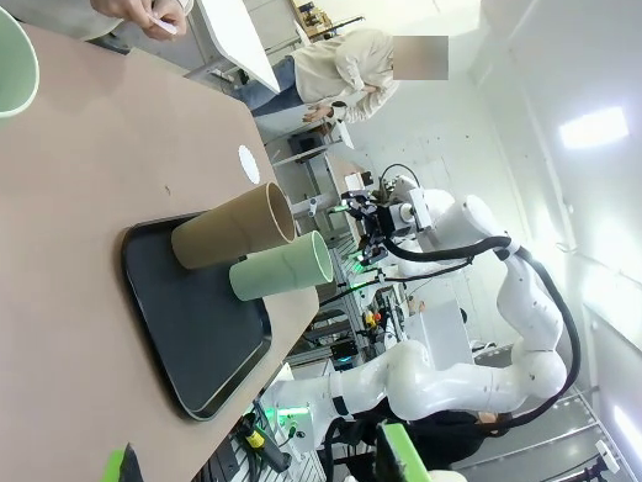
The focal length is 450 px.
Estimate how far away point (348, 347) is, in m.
2.65
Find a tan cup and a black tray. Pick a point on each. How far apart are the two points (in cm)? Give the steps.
Tan cup: at (251, 223), depth ~ 55.2 cm
Black tray: at (211, 337), depth ~ 64.3 cm
Offset across the image ~ 16.5 cm
Depth offset = 64.3 - 55.2 = 9.1 cm
Total distance = sqrt(offset across the image**2 + depth offset**2) = sqrt(16.5**2 + 9.1**2) = 18.8 cm
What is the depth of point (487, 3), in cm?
340.5
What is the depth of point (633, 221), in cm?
233.9
